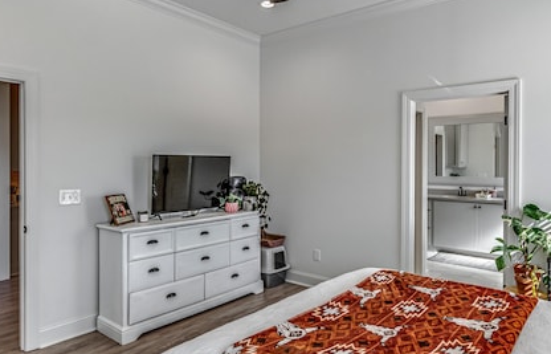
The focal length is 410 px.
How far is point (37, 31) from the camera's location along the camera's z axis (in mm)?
3054

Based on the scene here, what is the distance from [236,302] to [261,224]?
103 centimetres

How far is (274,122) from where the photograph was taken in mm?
4870

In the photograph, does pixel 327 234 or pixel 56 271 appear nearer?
pixel 56 271

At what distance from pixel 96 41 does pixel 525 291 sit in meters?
3.88

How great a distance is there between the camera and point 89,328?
11.0 ft

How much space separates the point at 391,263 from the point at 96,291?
270 centimetres

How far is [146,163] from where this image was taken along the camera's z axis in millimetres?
3809

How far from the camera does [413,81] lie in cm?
385

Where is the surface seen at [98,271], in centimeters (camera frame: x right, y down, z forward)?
(-148, 79, 343)

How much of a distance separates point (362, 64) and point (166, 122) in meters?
2.05

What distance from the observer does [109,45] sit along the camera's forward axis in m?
3.50

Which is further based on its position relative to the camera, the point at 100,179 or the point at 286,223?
the point at 286,223

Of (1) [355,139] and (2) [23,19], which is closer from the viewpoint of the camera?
(2) [23,19]

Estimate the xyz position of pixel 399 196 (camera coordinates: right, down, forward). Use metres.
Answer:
(1.20, 0.19, 3.93)

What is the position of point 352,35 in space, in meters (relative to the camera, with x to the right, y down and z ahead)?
(0.80, -1.46, 4.24)

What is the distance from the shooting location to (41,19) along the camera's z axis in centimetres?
307

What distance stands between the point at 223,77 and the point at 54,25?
180 centimetres

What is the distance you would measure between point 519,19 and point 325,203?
7.91 feet

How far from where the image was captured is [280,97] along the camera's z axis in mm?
4815

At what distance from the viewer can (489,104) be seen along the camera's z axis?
18.3 ft
